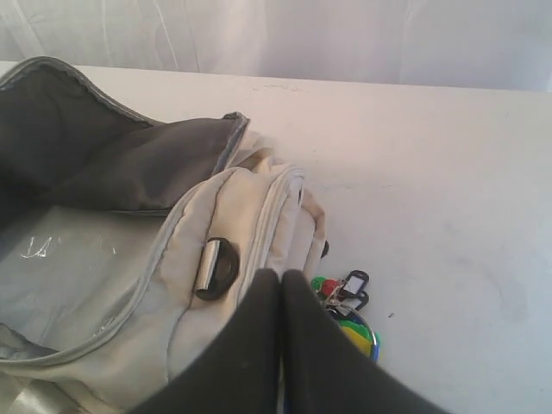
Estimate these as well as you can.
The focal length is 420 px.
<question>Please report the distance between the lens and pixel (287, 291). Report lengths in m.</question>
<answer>about 0.101 m</answer>
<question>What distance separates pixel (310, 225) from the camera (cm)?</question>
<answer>about 49.9 cm</answer>
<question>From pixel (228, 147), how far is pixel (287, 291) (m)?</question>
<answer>about 0.368 m</answer>
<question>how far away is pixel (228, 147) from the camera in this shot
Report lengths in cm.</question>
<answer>about 45.9 cm</answer>
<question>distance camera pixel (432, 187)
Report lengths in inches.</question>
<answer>about 21.8 in</answer>
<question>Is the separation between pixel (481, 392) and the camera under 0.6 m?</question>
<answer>yes</answer>
